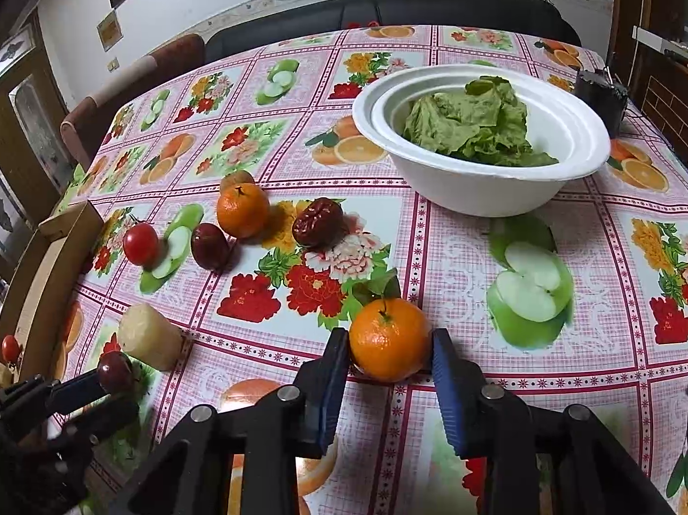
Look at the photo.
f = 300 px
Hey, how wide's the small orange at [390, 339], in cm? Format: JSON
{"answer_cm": 3.1}
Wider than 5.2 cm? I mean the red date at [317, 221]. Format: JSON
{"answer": false}
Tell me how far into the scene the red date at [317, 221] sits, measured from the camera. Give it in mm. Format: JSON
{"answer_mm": 160}
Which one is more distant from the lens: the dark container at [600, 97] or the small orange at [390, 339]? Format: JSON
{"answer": "dark container"}
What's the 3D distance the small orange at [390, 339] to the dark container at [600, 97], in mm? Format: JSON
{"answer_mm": 275}
